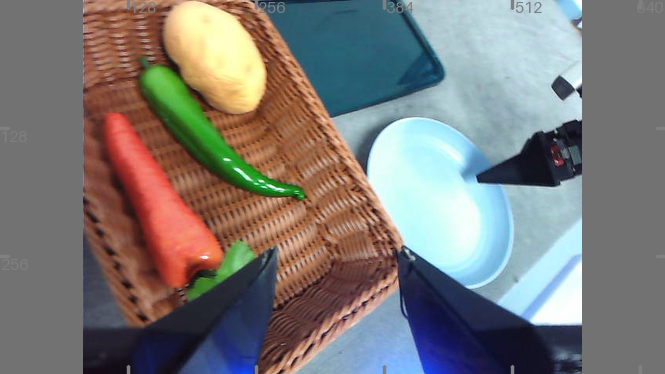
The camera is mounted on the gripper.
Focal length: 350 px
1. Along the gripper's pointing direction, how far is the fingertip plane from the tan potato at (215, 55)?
For the fingertips to be even with the tan potato at (215, 55), the arm must advance 7.0 inches.
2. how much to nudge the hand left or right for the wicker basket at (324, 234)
To line the gripper up with the wicker basket at (324, 234), it needs to move 0.5 inches to the left.
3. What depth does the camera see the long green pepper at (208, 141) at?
Looking through the camera, the long green pepper at (208, 141) is about 11.1 inches away.
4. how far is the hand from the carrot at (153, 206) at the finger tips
The gap between the jaw tips and the carrot at (153, 206) is about 6.6 inches.
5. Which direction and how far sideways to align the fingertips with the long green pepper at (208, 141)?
Compared with the fingertips, the long green pepper at (208, 141) sits off to the side by 4.1 inches to the left.
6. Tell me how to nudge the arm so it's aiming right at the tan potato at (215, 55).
The horizontal and vertical correction to target the tan potato at (215, 55) is 3.7 inches to the left and 2.8 inches up.
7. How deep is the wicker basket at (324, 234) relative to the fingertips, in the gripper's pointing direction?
Projected onto the approach axis, the distance from the fingertips to the wicker basket at (324, 234) comes to 7.0 inches.
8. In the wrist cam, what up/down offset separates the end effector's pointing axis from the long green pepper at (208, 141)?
In end-effector coordinates, the vertical delta from the gripper's pointing axis to the long green pepper at (208, 141) is 0.3 inches up.
